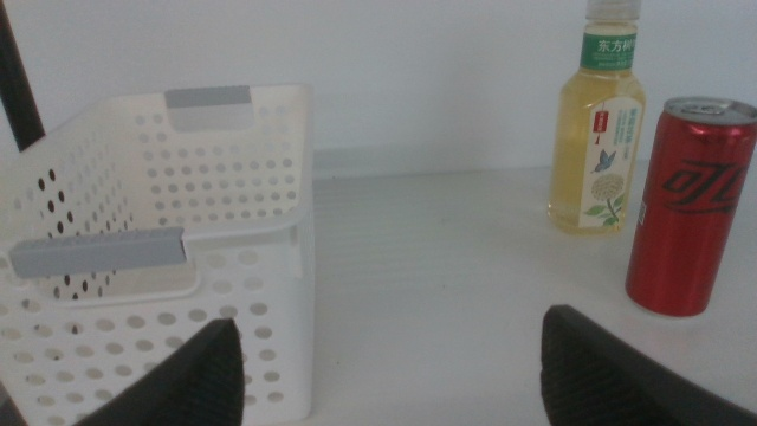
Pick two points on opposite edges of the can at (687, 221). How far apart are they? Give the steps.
Actual size ≈ 14.8 cm
Endpoints: (668, 314), (714, 98)
Size in pixels = √((714 - 668)² + (314 - 98)²) = 221 px
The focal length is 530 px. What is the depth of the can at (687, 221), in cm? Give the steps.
Depth = focal length × actual size / size in pixels = 530 × 14.8 / 221 = 35.5 cm
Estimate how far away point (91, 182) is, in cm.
41.7
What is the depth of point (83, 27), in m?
0.540
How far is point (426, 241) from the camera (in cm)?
49.7
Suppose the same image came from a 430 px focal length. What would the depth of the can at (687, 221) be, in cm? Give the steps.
Depth = focal length × actual size / size in pixels = 430 × 14.8 / 221 = 28.8 cm
